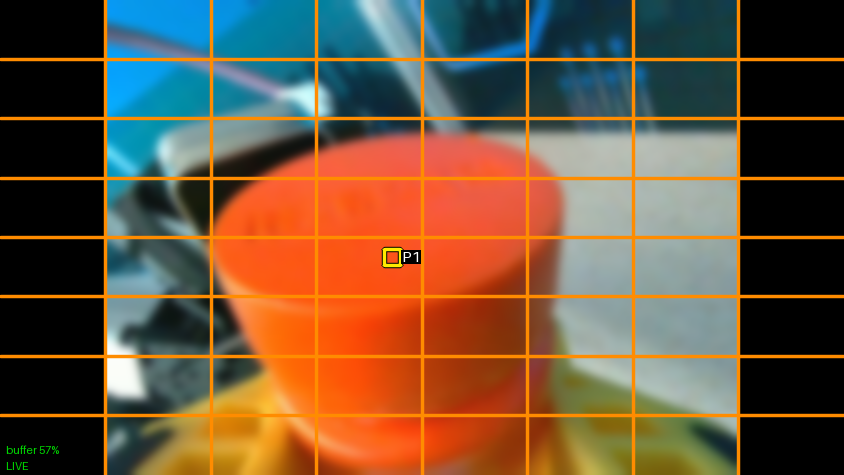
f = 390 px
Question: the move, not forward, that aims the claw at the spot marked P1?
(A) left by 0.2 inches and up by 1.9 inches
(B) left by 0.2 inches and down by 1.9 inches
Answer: (A) left by 0.2 inches and up by 1.9 inches

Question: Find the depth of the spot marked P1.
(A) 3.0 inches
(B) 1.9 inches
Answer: (B) 1.9 inches

